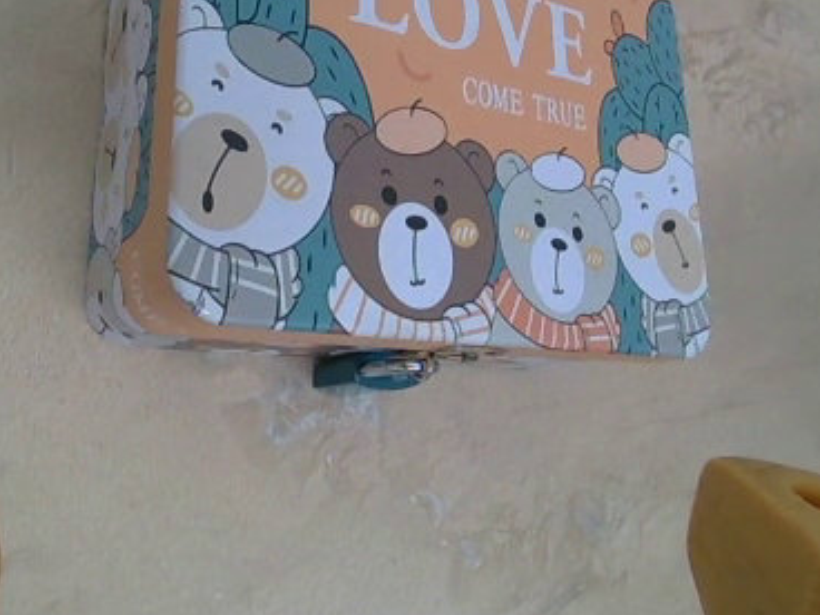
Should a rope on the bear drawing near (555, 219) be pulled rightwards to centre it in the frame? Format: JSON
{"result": "no"}
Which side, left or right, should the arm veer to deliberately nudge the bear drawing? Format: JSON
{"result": "right"}
